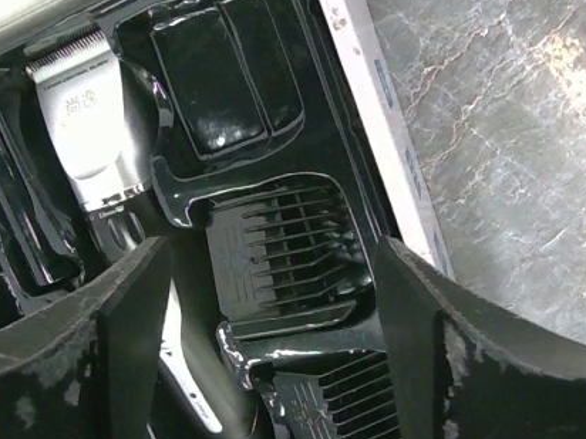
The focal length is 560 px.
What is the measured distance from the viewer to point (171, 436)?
0.221 meters

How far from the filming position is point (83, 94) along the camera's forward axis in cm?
19.3

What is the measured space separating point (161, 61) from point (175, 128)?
0.91 inches

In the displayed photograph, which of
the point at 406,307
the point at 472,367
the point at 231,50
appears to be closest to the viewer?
the point at 472,367

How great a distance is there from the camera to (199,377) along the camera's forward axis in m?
0.209

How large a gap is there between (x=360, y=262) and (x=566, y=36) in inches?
4.06

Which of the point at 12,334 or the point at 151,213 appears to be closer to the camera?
the point at 12,334

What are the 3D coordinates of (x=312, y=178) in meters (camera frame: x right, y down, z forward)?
(0.006, -0.013, 0.174)

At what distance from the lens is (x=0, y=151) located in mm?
199

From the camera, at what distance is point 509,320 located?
94 mm

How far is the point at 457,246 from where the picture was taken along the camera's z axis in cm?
21.7

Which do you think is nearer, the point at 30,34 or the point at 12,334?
the point at 12,334

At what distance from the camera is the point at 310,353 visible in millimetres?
186

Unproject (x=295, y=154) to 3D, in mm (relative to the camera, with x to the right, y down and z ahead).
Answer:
(1, -20, 166)

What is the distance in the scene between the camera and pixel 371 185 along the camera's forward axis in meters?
0.165

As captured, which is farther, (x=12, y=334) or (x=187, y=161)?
(x=187, y=161)

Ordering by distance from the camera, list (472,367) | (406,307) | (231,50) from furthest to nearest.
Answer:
(231,50) → (406,307) → (472,367)

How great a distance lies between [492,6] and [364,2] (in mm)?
44

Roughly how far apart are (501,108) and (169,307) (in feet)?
0.451

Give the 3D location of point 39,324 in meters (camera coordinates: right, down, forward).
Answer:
(-0.041, 0.017, 0.090)

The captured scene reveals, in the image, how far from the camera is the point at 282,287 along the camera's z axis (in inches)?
7.42

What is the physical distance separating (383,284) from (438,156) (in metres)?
0.087

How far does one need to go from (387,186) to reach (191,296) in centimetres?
8.7
